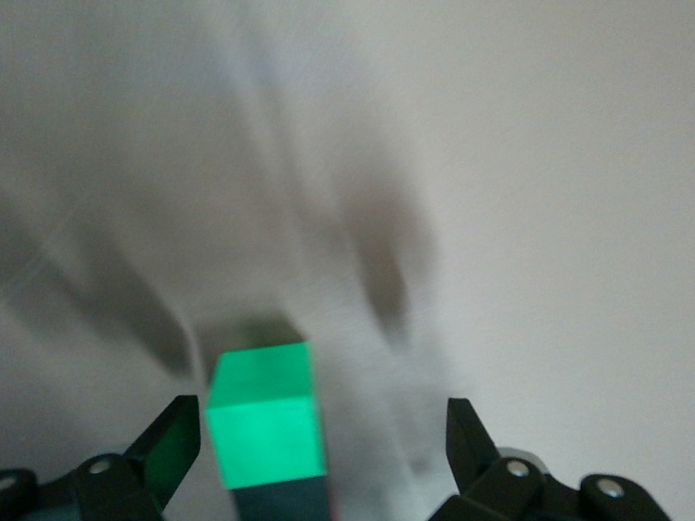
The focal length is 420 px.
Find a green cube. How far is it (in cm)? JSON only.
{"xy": [266, 418], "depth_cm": 13.1}
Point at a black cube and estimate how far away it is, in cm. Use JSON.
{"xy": [283, 502], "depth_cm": 14.6}
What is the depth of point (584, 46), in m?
0.148
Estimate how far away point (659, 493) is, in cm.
22.3
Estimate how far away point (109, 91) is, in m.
0.133
